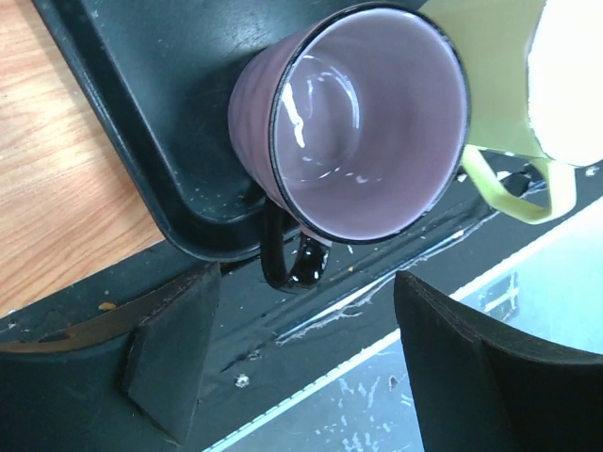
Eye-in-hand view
1. I'd like the distance from the camera to the surface at (x=475, y=30). (Unit: inches) No need to be exact.
6 in
2. distance from the surface at (x=151, y=262) to the surface at (x=242, y=257) in inches? No need to be exact.
2 in
3. what is distance of the surface at (x=387, y=57) to the camera
(Unit: inches) No need to be exact.
6 in
4. Distance from the surface at (x=225, y=274) to the surface at (x=191, y=211) in inches? No need to be exact.
2 in
5. Q: distance between the surface at (x=507, y=316) and the surface at (x=475, y=30) in inches? No need to be exact.
12 in
6. Do you think the surface at (x=507, y=316) or the surface at (x=151, y=262) is closer to the camera?
The surface at (x=151, y=262)
